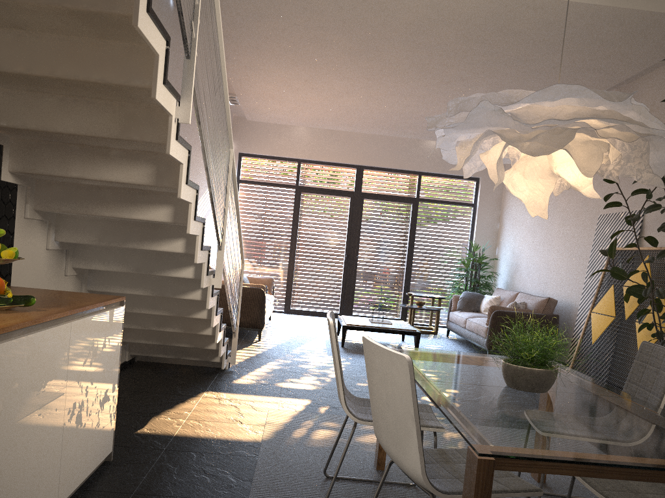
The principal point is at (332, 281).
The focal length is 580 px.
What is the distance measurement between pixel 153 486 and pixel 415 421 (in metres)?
1.60

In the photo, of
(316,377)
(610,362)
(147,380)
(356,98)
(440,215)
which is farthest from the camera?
(440,215)

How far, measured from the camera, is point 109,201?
3189mm

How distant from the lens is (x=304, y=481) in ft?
9.96

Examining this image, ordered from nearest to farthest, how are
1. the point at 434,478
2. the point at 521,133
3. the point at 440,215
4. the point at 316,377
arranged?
the point at 434,478, the point at 521,133, the point at 316,377, the point at 440,215

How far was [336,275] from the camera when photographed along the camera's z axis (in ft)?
35.9

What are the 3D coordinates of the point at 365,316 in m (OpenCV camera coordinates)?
(0.62, 0.69, 10.93)

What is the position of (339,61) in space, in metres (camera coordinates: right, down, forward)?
(0.09, -2.52, 6.59)

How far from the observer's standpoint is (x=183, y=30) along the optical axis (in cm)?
242

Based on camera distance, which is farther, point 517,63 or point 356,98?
point 356,98

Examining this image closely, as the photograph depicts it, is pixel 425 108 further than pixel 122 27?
Yes

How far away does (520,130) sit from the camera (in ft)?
7.13

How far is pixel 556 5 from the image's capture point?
4714mm

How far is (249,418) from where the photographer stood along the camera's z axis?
407cm

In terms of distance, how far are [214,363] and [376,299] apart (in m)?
5.76

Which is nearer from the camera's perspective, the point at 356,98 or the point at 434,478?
the point at 434,478

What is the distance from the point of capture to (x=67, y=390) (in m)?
2.38

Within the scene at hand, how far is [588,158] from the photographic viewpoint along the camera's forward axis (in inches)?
84.8

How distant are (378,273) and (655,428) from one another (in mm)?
8984

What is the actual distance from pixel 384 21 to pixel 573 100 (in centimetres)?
364

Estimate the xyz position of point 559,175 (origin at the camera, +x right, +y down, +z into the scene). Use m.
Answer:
(0.92, -0.43, 2.33)

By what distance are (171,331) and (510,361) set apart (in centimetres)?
306

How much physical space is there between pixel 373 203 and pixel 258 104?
3.02 meters
